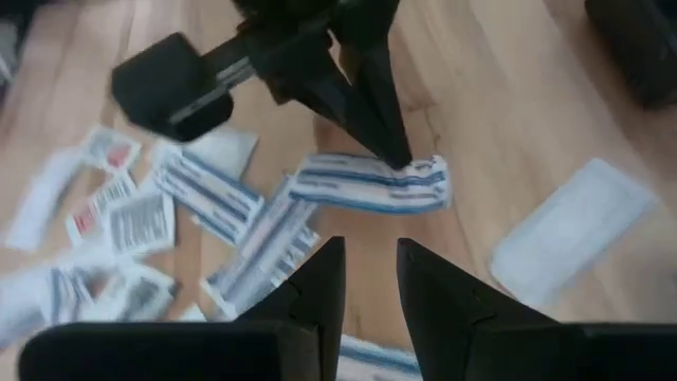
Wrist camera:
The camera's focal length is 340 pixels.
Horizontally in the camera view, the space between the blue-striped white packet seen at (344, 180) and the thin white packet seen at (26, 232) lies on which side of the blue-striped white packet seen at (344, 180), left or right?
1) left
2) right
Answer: 1
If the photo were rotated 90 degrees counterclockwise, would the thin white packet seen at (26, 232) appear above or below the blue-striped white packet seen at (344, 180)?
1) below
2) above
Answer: 1
